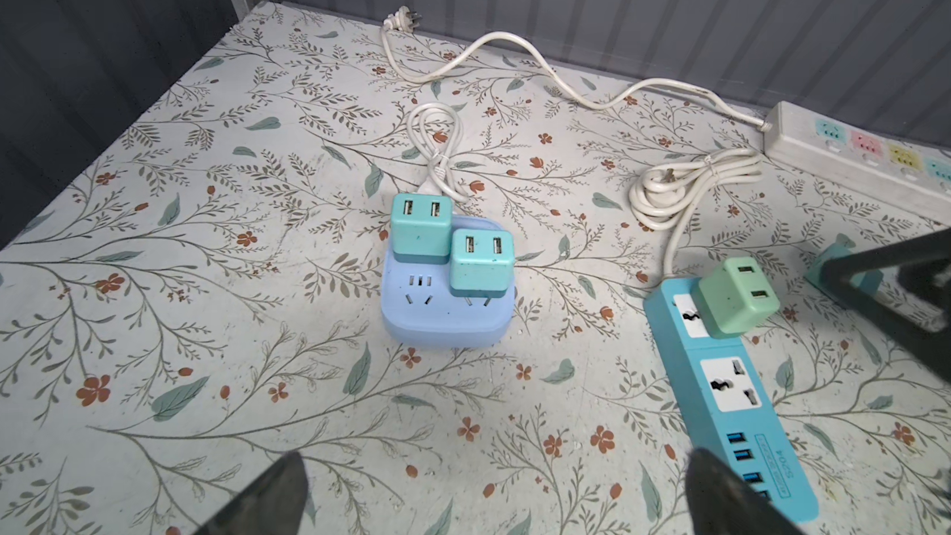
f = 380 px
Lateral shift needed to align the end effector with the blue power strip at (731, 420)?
right by 15.9 cm
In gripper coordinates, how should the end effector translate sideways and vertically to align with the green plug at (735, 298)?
right by 16.5 cm, down by 5.3 cm
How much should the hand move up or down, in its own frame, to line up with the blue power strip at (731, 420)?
down by 11.8 cm
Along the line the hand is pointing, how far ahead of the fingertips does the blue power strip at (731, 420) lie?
roughly 11.7 cm
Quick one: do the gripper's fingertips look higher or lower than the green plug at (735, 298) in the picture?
lower
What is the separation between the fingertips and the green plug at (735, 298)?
roughly 23.3 cm
